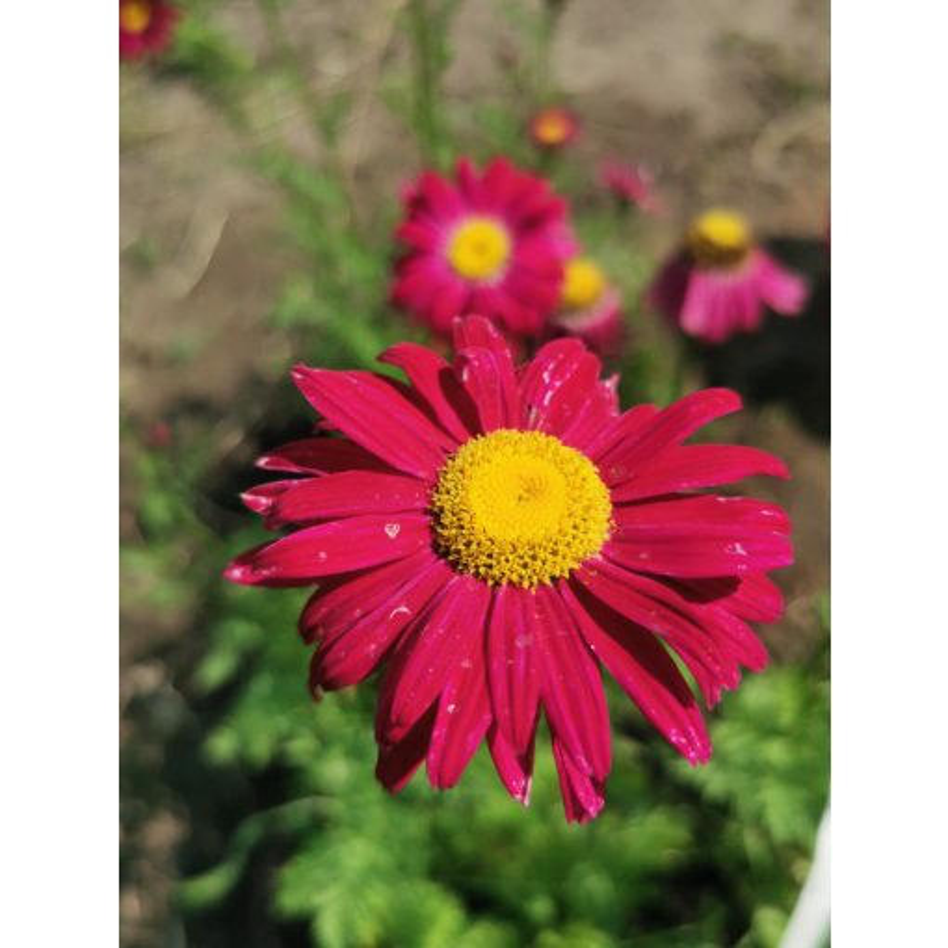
Input: What does the small pink flower @ (515, 556) measure across? In millimetres, please.
Output: 60
Input: Quick one: is the flower disc floret @ (519, 508) under 9.4 millimetres wide? Yes or no?
Output: no
Input: The magenta petal @ (333, 549), length end to end? In millimetres, please.
Output: 23
Input: Tell me the distance between the camera and the magenta petal @ (333, 549). In millimetres, please.
Output: 165
